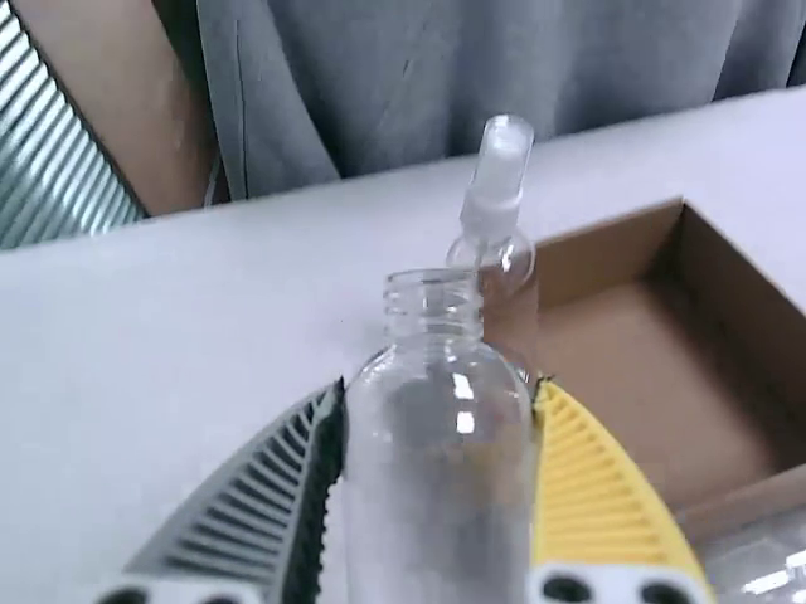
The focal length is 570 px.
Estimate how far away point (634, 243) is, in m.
0.350
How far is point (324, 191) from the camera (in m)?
0.502
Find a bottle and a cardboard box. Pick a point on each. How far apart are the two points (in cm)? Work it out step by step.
Bottle: pixel (441, 456), depth ≈ 11.1 cm
Cardboard box: pixel (668, 334), depth ≈ 34.8 cm
Offset across the image ≈ 15.4 cm
Depth offset = 34.8 − 11.1 = 23.7 cm
Straight-line distance = √(offset across the image² + depth offset²) = √(15.4² + 23.7²) = 28.3 cm
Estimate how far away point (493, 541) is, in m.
0.117
